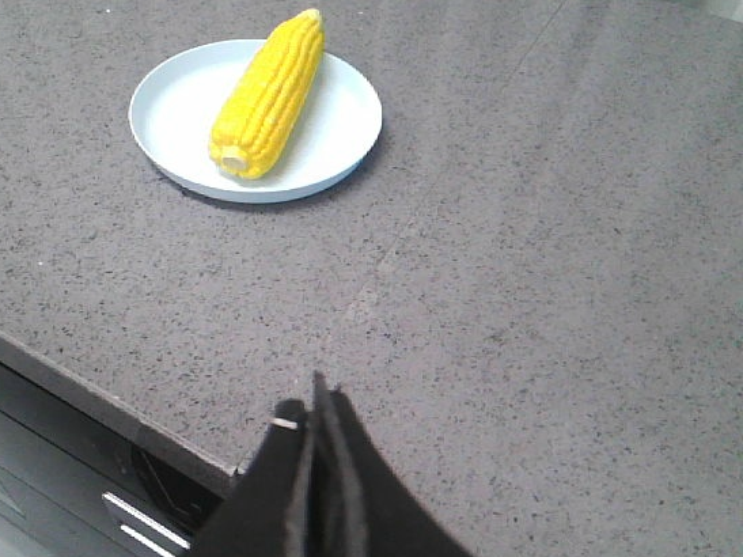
Input: In which horizontal direction must the plate at column 177, row 101 be translated to be centred in the frame?
Output: right
Input: Is the corn narrow enough for the robot's fingers, which open to 4 in?
Output: yes
Input: With respect to the plate at column 177, row 101, what is the relative position of the corn at column 251, row 128 along the camera's left/right, up/down and forward/back axes?
Output: right 2.5 in; down 1.5 in; back 3.2 in
